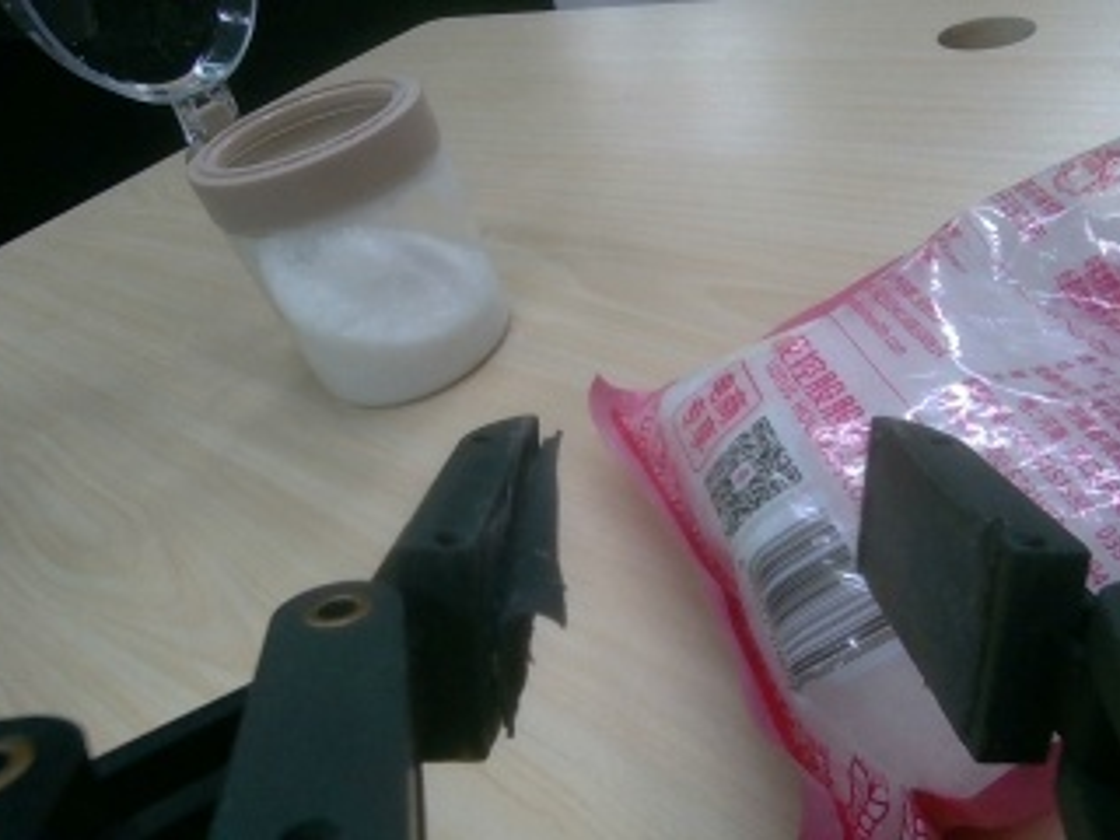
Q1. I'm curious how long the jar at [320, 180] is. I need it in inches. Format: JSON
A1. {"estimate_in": 4.5}

